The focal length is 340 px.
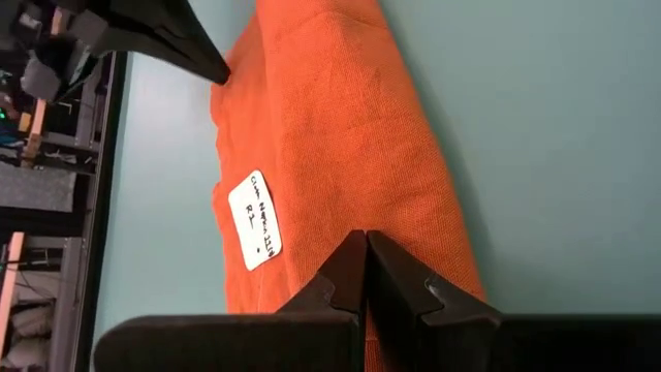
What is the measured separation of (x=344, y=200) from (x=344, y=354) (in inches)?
3.18

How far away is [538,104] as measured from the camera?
8.8 centimetres

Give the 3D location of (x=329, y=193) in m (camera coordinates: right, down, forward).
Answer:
(-0.001, 0.002, 0.118)

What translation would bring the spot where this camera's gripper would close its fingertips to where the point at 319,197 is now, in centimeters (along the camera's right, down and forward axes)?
(-1.5, -1.6, 1.0)

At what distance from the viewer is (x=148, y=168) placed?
0.331 metres

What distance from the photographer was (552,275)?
3.27 inches

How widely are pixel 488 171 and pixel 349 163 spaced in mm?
44

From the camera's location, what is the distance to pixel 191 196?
0.814 feet

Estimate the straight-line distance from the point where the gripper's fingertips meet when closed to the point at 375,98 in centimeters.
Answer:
5.0

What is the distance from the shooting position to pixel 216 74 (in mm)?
206

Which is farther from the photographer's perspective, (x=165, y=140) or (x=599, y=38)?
(x=165, y=140)

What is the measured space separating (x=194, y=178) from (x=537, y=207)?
22.3cm

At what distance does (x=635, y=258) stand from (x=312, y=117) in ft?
0.336

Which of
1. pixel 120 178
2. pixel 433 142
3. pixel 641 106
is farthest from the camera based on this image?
pixel 120 178

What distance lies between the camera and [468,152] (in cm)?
10.1

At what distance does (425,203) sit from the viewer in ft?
0.332

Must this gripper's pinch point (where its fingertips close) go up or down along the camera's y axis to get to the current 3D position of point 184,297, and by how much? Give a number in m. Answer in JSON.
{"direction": "down", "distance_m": 0.060}

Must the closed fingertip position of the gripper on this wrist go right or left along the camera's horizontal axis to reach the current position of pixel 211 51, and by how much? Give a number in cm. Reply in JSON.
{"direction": "left", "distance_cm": 8.3}

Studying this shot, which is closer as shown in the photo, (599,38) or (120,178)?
(599,38)

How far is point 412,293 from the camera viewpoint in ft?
0.215

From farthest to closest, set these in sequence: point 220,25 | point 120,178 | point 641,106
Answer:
1. point 120,178
2. point 220,25
3. point 641,106

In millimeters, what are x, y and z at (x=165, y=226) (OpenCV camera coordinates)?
(-142, 32, 283)

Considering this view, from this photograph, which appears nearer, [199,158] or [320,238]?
[320,238]

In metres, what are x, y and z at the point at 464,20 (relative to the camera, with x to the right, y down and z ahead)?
(0.041, -0.053, 0.104)

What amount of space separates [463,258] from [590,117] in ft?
0.155

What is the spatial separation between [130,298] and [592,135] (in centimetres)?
39.5

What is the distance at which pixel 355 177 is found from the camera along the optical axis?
0.377 ft
